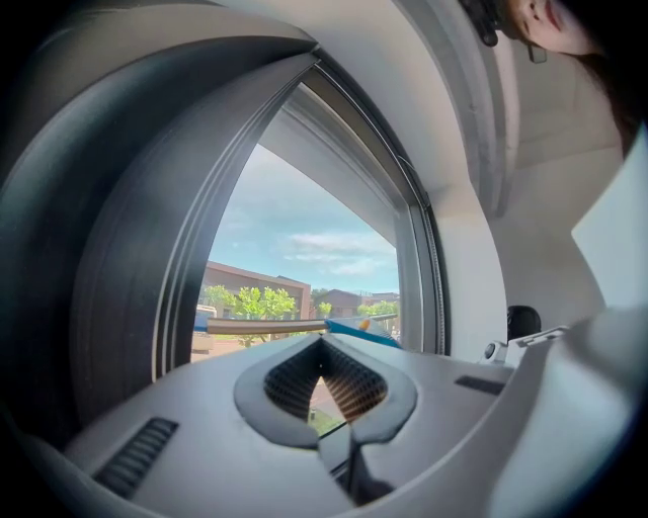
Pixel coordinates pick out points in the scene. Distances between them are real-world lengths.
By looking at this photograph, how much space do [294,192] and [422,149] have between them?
2.000 feet

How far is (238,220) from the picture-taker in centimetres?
29.0

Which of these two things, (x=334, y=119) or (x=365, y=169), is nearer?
(x=334, y=119)

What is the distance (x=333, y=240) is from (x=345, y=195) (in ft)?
0.60

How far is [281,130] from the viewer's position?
13.66 inches

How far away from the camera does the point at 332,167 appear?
1.564 feet

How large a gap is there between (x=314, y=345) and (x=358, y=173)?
2.095 ft

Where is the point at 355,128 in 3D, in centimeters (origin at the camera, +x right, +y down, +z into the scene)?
(12.4, -44.3, 41.8)

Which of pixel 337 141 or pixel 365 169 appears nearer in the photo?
pixel 337 141

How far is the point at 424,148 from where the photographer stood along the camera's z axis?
0.49m

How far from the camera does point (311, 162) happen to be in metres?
0.42

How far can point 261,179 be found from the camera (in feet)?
1.06

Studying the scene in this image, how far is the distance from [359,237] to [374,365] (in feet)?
1.67

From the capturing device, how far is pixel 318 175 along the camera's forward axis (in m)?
0.43

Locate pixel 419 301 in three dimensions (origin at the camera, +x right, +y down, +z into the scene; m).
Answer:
(0.450, 0.193, 0.600)

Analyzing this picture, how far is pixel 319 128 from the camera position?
41.3 cm

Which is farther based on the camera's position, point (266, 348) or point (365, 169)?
point (365, 169)

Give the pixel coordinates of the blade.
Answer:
(264, 327)
